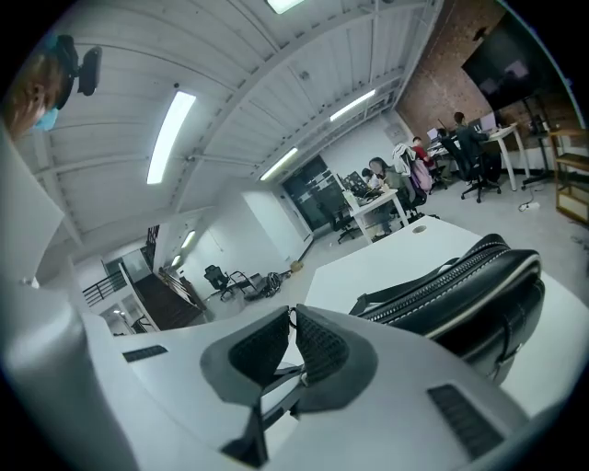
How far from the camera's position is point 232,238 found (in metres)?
3.621

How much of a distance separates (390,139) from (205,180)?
5069 mm

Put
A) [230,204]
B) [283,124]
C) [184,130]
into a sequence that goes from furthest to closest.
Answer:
[230,204], [283,124], [184,130]

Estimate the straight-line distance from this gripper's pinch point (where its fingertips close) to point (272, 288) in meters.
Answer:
2.849

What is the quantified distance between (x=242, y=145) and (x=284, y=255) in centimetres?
257.0

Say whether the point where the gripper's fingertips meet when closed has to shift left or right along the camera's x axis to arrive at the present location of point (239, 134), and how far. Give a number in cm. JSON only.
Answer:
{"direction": "left", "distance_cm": 93.8}

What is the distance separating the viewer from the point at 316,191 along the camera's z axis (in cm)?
439.2

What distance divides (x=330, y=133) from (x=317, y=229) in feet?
10.253

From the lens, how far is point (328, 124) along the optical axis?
299.5 centimetres

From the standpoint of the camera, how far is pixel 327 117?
2.419 metres

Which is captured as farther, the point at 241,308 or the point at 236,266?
the point at 236,266

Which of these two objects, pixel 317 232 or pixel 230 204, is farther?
pixel 317 232

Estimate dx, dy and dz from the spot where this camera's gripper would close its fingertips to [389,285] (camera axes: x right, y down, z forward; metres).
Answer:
(0.264, 0.073, 0.212)

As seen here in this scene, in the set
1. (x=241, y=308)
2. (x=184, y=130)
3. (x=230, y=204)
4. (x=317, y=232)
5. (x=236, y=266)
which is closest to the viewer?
(x=184, y=130)

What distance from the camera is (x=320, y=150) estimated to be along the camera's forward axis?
12.285 ft

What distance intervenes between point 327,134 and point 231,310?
508.7cm

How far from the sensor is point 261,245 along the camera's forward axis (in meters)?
3.335

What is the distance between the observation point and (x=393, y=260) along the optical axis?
391mm

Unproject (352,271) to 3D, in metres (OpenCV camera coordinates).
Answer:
(0.221, 0.124, 0.492)

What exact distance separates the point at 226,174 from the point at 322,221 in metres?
3.274

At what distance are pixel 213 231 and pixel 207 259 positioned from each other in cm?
124.1

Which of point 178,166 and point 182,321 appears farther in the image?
point 182,321

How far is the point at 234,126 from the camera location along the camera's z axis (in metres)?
1.704

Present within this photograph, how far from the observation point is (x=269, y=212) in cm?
363.2

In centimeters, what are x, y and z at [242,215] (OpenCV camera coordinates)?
(-129.2, -58.1, 326.4)

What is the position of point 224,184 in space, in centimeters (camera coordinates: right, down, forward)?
(-176.9, -137.5, 310.3)

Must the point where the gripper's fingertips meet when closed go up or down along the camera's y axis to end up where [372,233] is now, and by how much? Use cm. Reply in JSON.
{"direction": "up", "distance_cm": 14.7}
